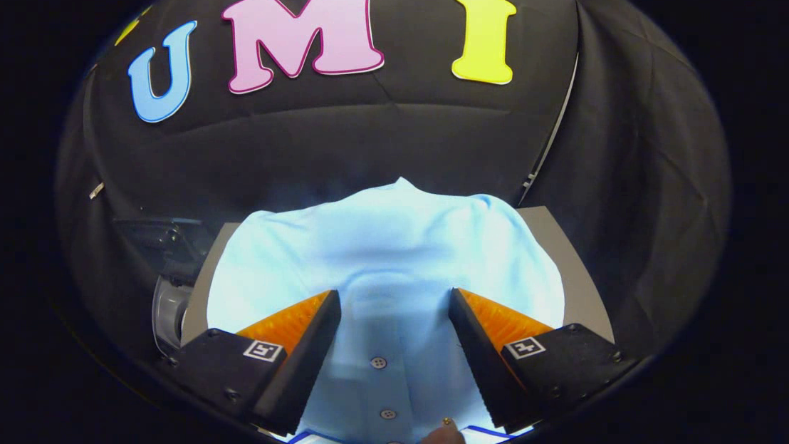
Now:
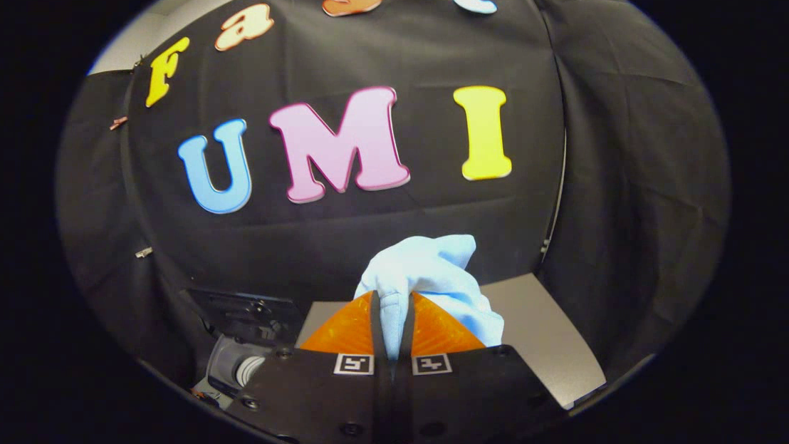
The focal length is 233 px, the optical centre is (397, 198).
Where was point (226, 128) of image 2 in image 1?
[176, 33]
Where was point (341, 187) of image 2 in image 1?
[294, 72]
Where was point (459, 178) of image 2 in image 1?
[446, 74]
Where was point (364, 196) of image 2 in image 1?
[322, 83]
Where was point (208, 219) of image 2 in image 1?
[148, 132]
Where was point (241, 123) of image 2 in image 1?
[192, 24]
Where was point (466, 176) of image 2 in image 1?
[455, 73]
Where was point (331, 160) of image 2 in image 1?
[286, 43]
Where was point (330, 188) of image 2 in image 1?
[279, 73]
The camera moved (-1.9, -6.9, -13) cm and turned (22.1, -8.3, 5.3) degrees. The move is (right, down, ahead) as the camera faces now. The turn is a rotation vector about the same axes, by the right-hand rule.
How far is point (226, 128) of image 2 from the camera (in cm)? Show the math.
In image 1: (176, 33)
Lens distortion: too large to triangulate
Depth ≈ 54.8 cm
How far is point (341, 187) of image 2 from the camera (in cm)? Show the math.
In image 1: (294, 72)
Lens distortion: too large to triangulate
Depth ≈ 62.9 cm
